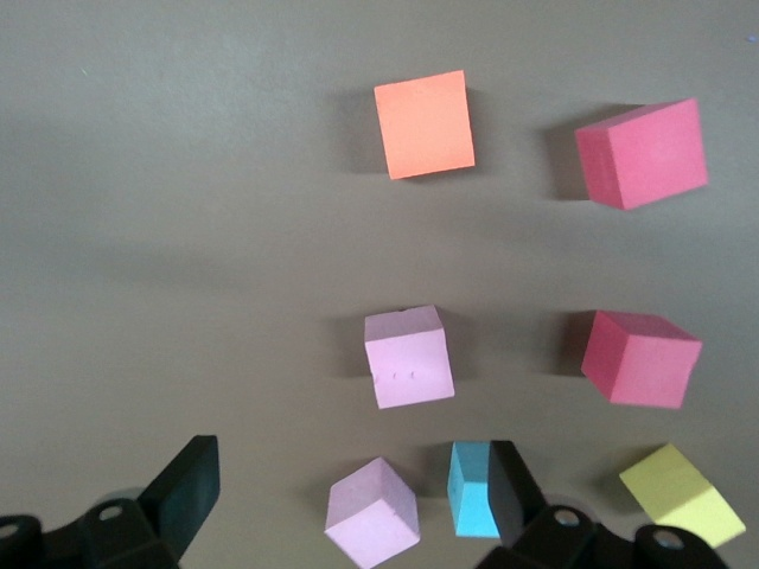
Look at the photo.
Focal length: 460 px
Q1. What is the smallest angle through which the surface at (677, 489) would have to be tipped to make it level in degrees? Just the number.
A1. 89

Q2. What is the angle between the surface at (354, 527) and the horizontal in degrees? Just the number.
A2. 2

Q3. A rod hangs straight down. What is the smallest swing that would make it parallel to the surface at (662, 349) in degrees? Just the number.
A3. 88

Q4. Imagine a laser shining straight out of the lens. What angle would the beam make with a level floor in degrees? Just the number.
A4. 73

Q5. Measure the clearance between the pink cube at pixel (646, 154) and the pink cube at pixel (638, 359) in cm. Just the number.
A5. 9.8

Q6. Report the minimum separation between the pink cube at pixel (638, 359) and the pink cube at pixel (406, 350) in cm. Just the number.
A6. 12.4

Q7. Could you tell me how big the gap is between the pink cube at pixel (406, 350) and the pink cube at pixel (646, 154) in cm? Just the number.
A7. 15.2

